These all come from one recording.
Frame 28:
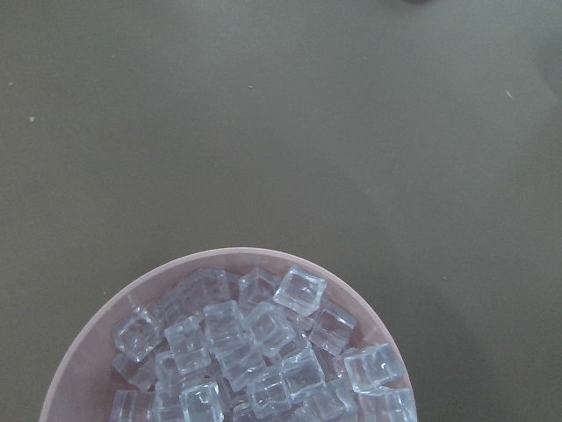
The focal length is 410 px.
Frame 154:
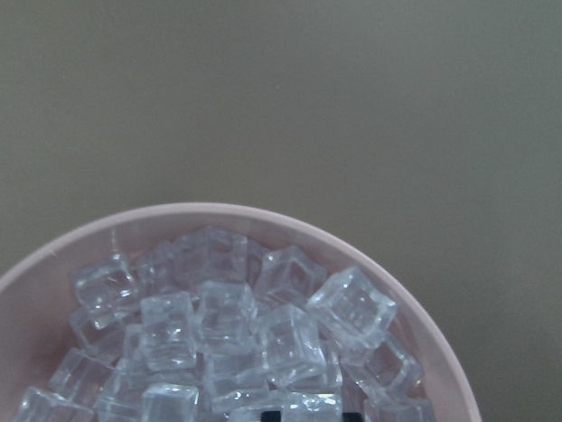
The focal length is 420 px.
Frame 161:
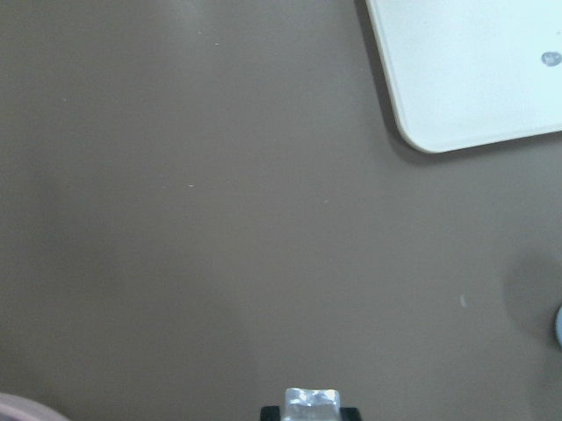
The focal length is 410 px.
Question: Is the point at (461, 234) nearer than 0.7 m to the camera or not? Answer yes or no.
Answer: Yes.

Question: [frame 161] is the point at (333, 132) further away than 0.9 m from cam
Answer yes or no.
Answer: No.

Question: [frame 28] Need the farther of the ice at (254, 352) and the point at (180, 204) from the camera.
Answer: The point at (180, 204).

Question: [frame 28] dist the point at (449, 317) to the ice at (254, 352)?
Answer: Roughly 0.19 m.

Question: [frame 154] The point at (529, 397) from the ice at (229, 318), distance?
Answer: Roughly 0.19 m.

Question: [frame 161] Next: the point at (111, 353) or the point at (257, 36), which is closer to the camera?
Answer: The point at (111, 353).

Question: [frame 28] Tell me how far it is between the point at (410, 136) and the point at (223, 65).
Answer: Roughly 0.18 m.

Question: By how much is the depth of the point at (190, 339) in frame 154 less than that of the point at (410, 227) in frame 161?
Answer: 0.19 m.

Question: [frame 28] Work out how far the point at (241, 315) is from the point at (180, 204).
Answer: Roughly 0.12 m.

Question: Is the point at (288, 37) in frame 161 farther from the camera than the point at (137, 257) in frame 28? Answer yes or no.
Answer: Yes.

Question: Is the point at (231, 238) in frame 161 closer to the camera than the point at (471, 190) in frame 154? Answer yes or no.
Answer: No.

